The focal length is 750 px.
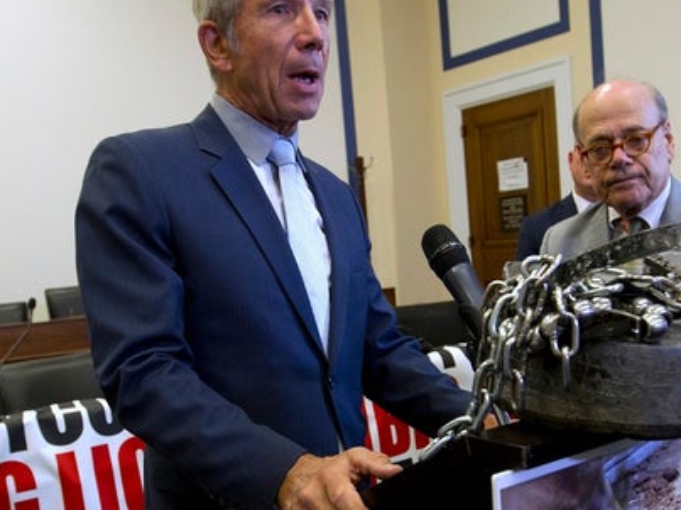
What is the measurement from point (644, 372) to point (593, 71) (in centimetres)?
451

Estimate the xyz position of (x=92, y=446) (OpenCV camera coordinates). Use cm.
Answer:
(-57, 44, 172)

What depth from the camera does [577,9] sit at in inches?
180

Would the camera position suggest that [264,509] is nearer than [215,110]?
Yes

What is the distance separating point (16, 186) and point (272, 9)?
4433mm

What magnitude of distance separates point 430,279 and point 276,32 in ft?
16.7

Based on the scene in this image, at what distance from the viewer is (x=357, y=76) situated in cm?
591

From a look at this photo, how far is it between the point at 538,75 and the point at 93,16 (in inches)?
119

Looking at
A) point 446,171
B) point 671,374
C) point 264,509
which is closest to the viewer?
point 671,374

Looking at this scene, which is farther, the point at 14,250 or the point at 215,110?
the point at 14,250

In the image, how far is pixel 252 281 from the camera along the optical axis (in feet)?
2.91

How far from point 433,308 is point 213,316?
7.48 feet

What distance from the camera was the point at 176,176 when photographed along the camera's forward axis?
91cm

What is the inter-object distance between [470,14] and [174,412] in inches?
201

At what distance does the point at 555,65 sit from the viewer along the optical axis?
15.6ft

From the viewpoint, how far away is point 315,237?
3.31ft

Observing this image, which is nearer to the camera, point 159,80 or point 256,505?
point 256,505

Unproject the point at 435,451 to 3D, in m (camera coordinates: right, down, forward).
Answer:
(0.05, 0.11, 0.43)

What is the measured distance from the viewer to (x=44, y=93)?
4.96m

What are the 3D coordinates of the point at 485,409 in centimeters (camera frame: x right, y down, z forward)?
(8, 9, 41)

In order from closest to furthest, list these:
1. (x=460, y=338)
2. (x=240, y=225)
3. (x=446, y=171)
1. (x=240, y=225)
2. (x=460, y=338)
3. (x=446, y=171)

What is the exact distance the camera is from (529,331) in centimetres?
40

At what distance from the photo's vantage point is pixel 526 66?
4961 mm
